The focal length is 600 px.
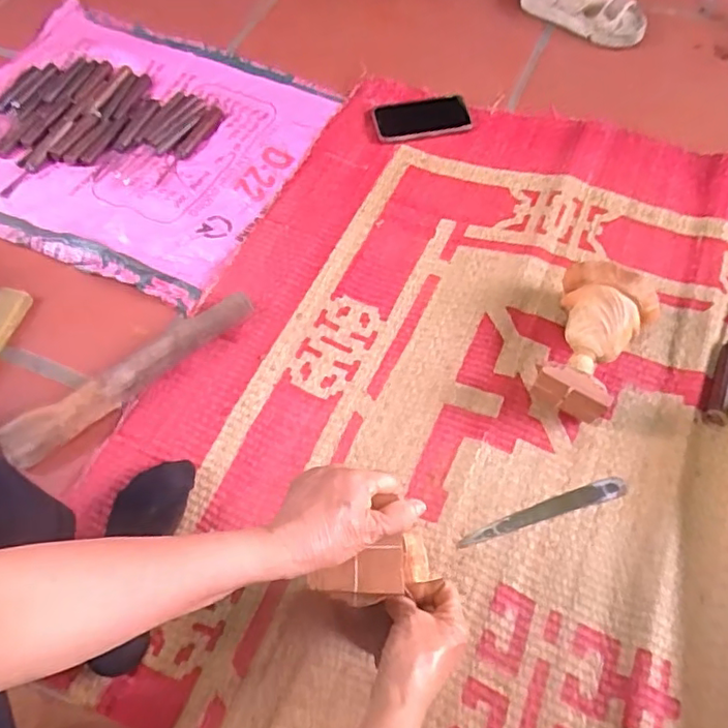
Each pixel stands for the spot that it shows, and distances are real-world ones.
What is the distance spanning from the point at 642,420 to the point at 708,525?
0.129m

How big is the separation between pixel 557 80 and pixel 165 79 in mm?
640

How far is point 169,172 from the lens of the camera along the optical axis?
2.941 ft

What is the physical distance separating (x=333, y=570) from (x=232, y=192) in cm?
60.8

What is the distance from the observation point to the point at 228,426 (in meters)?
0.717

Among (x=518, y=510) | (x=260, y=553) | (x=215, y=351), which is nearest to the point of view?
(x=260, y=553)

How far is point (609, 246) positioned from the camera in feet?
2.696

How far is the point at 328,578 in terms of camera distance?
46.9 cm

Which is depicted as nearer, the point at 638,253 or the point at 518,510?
the point at 518,510

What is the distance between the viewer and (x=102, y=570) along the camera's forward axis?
1.238 feet

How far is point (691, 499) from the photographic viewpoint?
64.6 cm

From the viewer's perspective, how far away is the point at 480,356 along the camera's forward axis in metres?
0.746

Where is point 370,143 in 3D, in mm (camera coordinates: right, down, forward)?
(10, -338, 924)

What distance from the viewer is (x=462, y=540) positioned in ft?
2.133

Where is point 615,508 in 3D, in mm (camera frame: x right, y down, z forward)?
(272, 156, 654)

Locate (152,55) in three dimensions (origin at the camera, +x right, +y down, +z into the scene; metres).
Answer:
(-0.357, -0.520, 1.019)

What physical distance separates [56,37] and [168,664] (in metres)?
0.989

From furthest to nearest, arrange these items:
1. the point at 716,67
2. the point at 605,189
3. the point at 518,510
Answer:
the point at 716,67 → the point at 605,189 → the point at 518,510

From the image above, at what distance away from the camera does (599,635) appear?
1.963 feet

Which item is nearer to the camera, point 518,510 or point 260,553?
point 260,553

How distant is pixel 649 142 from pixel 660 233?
0.166 m

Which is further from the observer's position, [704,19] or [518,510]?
[704,19]

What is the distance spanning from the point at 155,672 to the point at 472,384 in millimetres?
458
